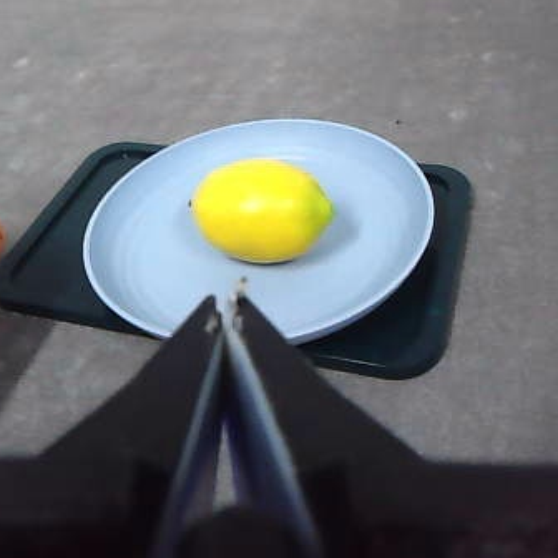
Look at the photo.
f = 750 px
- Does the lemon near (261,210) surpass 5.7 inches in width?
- no
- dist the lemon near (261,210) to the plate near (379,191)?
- approx. 9.2 centimeters
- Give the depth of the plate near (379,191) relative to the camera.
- approx. 44.1 centimeters
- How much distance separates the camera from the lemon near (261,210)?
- approx. 38.4 centimeters
